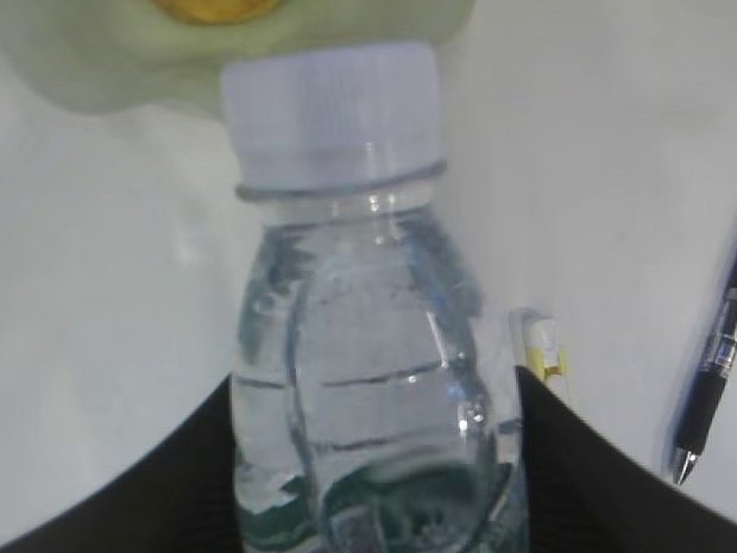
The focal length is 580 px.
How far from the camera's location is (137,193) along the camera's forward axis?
0.796 feet

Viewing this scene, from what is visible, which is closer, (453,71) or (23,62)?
(23,62)

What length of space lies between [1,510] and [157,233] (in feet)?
0.397

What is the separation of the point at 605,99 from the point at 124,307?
0.241 metres

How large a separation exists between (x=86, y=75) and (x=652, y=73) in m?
0.262

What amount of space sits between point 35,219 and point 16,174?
0.019m

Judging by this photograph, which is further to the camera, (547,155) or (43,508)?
(547,155)

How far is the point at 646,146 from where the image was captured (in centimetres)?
28.7

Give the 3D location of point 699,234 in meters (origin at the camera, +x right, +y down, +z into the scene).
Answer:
(0.164, -0.021, 0.291)

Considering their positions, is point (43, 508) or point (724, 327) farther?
point (724, 327)

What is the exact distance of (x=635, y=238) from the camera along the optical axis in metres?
0.284

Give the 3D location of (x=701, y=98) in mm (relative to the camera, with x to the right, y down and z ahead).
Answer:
(168, -90, 294)

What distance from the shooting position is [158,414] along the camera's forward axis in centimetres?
24.2

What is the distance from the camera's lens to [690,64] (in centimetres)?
29.3

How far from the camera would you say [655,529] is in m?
0.067

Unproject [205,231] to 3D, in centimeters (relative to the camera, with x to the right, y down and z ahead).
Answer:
(-6.9, -1.9, 24.7)

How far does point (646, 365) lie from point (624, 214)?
7.3 cm

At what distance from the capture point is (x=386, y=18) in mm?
263

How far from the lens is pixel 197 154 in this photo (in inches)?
9.74

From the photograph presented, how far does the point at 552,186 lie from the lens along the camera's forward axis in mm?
277

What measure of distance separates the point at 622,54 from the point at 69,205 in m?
0.263
